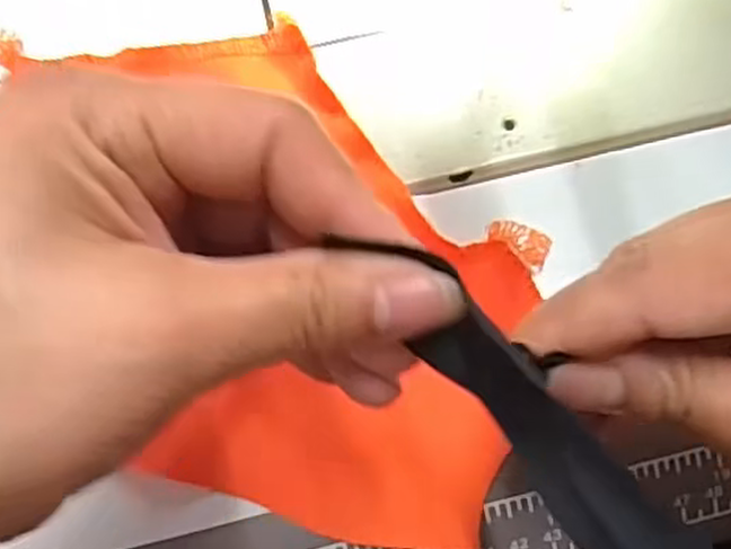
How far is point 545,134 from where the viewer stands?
0.26 m

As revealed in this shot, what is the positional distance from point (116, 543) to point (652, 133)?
0.20 metres

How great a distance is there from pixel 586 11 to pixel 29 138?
18.6cm

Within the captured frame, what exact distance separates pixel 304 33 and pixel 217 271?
0.14 metres

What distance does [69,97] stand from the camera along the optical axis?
16.0 cm

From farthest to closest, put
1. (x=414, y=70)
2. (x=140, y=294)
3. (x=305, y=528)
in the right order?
(x=414, y=70)
(x=305, y=528)
(x=140, y=294)

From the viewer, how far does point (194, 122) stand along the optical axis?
16.2 cm

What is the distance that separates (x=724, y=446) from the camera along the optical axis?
0.523 ft

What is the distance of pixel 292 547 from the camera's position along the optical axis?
235mm

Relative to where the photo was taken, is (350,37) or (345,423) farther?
(350,37)

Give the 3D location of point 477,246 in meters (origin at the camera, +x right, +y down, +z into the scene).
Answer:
(0.034, -0.008, 0.248)

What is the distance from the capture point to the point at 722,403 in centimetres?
16.0

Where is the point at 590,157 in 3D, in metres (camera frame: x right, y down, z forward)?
(0.071, -0.036, 0.262)

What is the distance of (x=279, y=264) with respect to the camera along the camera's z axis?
0.16 m

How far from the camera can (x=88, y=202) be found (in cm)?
15.6

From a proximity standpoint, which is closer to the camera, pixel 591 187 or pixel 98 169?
pixel 98 169

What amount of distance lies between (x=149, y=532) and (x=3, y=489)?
0.325 ft

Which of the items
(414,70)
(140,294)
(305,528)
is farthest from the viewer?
(414,70)

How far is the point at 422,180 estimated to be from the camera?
0.861 ft

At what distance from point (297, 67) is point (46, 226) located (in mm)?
135

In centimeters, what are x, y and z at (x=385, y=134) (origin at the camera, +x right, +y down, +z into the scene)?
(0.7, -4.2, 26.6)

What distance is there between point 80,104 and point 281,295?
4.8cm

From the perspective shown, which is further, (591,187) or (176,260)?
(591,187)
